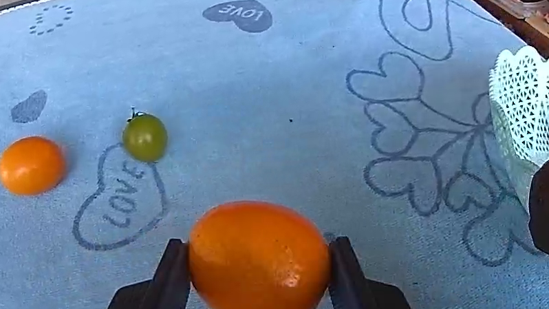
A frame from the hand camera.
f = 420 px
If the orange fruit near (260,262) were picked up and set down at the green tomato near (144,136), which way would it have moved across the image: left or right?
left
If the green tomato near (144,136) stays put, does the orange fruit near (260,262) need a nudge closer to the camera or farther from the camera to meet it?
farther
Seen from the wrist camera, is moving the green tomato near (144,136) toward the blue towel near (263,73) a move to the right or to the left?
right
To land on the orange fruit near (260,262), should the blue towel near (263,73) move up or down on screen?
down
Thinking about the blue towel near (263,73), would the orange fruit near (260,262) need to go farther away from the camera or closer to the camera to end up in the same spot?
farther
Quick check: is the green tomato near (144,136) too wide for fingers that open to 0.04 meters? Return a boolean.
false
